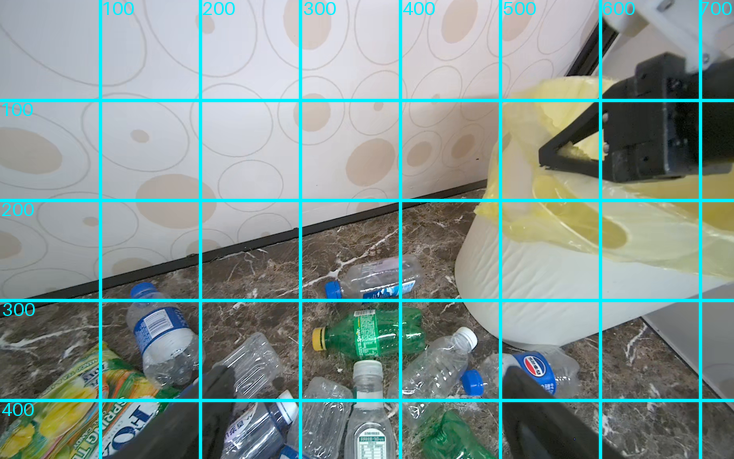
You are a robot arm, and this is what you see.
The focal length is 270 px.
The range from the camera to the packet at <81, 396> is 324 millimeters.
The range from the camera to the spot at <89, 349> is 378 millimeters.
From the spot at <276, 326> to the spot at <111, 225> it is 288 millimeters.
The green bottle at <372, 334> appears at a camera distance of 368 millimeters.
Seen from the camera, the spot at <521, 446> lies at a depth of 84 millimeters.
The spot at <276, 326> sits 420 millimeters from the camera.
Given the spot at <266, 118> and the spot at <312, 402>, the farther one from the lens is the spot at <266, 118>.
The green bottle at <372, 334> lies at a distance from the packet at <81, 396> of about 360 millimeters.
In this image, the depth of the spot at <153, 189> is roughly 397 millimeters.
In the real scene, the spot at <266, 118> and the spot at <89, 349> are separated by 394 millimeters, point to point.
